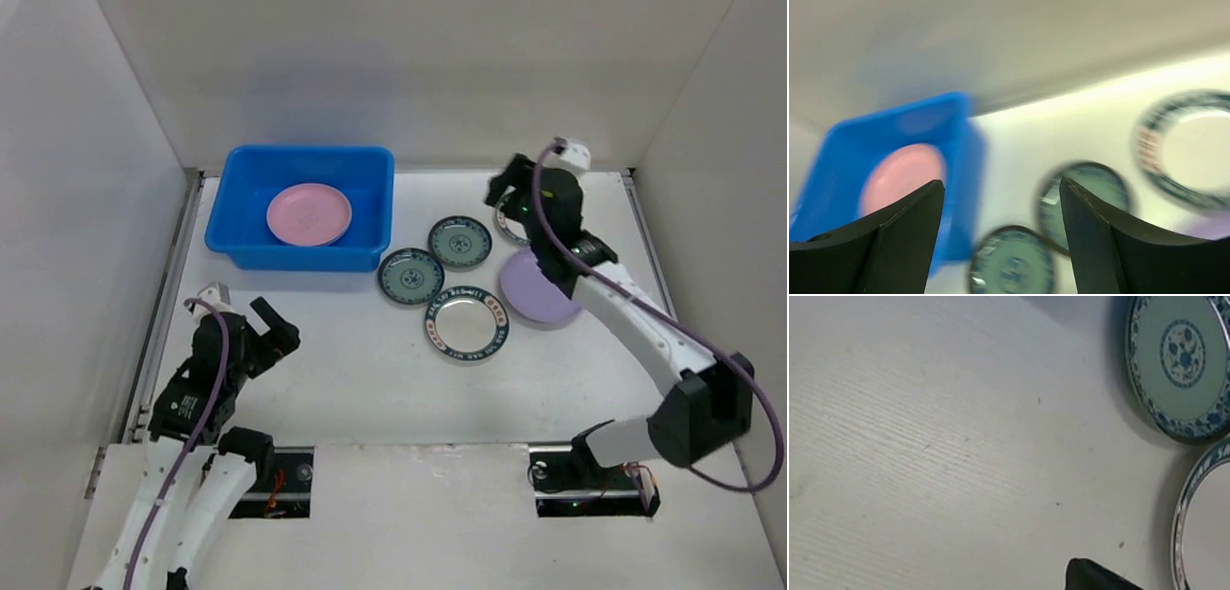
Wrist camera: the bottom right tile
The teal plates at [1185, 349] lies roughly 14in from the fingertips.
